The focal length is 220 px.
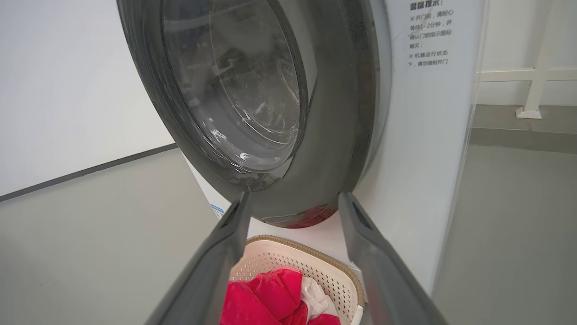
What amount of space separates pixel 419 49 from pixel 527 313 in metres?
0.525

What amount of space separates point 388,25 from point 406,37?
2.1cm

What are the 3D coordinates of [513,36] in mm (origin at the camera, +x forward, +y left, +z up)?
(706, -765, 420)

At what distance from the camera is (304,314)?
0.385 meters

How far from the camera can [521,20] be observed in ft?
2.213

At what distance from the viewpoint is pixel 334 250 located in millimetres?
384

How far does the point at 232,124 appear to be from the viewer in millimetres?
442

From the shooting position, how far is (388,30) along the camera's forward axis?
7.09 inches

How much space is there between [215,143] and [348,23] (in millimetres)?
352

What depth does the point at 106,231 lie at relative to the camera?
871mm

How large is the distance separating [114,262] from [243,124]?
68.4 cm

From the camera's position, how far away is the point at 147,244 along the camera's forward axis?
2.467 feet

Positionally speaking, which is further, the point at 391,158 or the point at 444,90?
the point at 391,158

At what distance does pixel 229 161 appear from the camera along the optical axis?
434 millimetres

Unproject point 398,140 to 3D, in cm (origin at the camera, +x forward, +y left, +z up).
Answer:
(21.2, -10.7, 1.9)

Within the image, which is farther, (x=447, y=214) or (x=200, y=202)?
(x=200, y=202)

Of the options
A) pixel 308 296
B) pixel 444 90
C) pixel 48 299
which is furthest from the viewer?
pixel 48 299

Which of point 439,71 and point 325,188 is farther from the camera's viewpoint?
point 325,188

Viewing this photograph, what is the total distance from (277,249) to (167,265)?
15.42 inches

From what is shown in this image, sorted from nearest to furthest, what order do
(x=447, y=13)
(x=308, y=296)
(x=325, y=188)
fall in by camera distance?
(x=447, y=13), (x=325, y=188), (x=308, y=296)

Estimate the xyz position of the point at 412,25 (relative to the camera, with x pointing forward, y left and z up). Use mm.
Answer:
(160, -92, 99)

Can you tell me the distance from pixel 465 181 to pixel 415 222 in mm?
584

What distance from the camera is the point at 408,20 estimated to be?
16.0 cm
